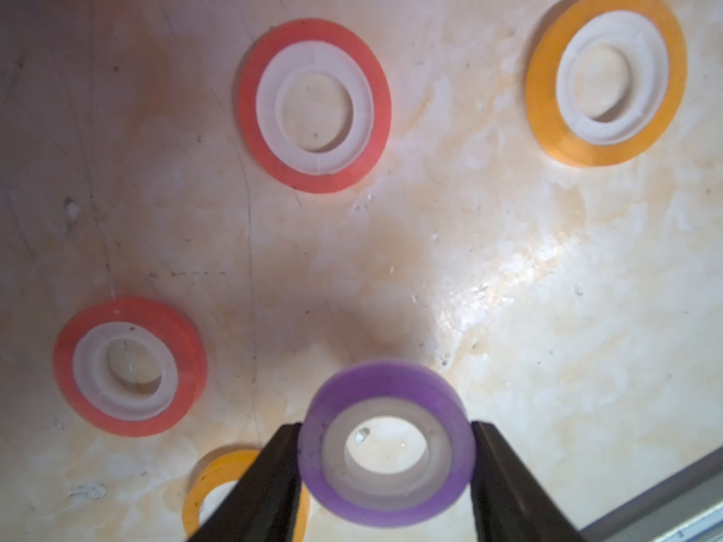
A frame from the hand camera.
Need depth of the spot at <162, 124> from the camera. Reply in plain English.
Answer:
11.3cm or so.
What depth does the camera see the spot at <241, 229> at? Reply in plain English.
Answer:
Roughly 12.0cm.
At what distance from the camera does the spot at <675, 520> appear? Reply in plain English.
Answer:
14.4cm or so.
